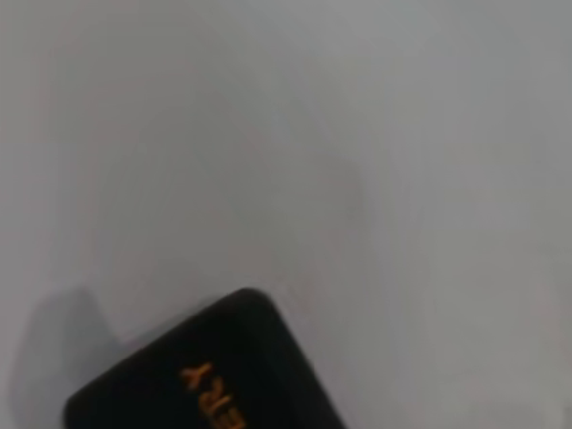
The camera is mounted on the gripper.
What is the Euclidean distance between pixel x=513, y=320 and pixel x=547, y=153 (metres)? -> 0.096 m
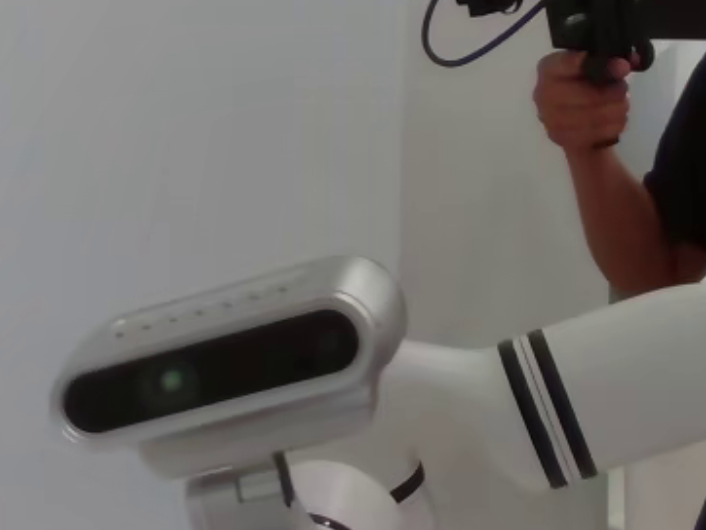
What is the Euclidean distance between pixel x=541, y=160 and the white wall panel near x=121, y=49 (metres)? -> 1.005 m
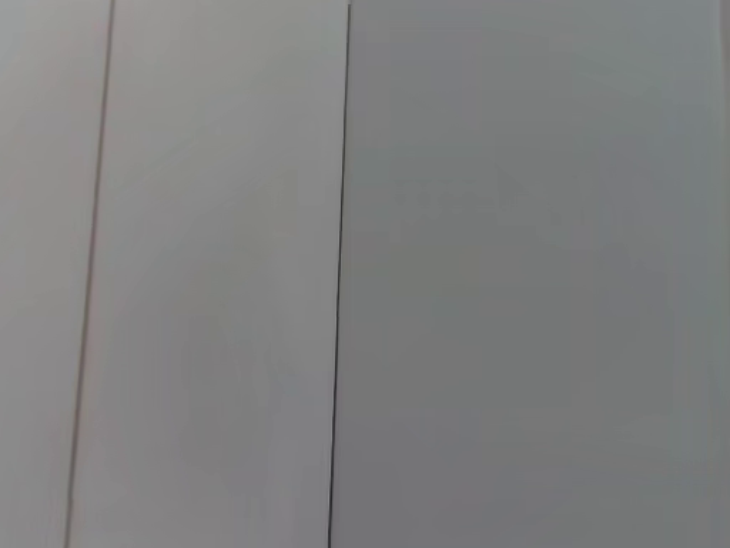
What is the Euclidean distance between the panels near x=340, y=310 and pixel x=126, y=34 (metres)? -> 0.400 m
